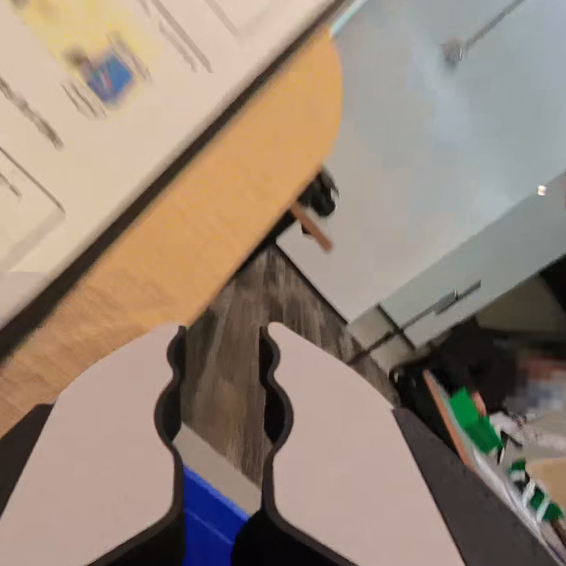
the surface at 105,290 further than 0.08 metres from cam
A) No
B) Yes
B)
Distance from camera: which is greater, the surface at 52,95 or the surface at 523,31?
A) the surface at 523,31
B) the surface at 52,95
A)
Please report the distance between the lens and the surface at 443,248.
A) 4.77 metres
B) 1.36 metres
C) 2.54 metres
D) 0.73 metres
A)
